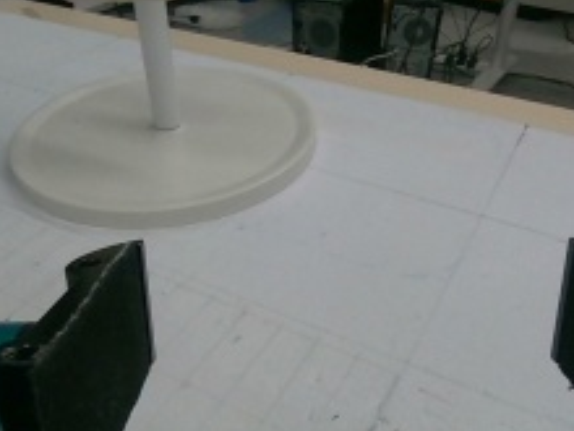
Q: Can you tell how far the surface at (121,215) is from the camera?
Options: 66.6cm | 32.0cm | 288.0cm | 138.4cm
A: 32.0cm
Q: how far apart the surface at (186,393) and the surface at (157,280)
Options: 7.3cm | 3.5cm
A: 7.3cm
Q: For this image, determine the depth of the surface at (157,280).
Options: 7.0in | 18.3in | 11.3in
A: 11.3in
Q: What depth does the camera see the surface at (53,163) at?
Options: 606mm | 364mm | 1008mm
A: 364mm
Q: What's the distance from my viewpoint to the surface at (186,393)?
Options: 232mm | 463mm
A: 232mm
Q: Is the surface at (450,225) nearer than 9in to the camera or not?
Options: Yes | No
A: No
